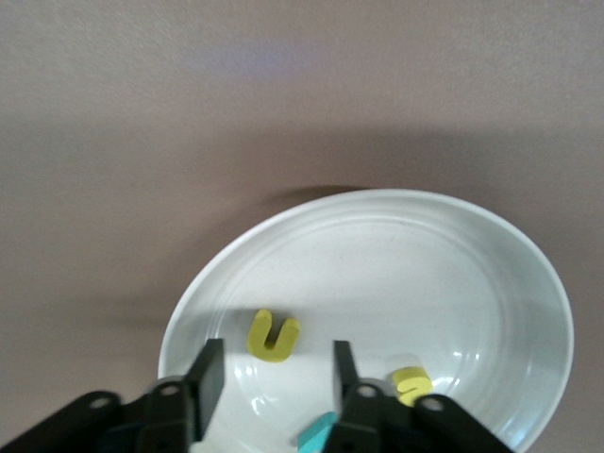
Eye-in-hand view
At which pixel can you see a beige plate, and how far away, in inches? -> (x=490, y=282), 7.0 inches
